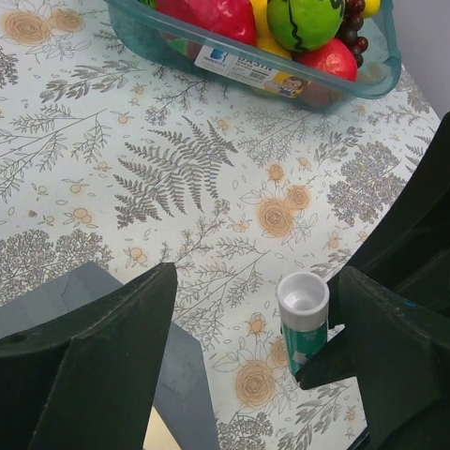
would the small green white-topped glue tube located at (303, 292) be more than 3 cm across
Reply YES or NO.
NO.

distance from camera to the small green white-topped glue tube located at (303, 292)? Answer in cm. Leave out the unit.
13.9

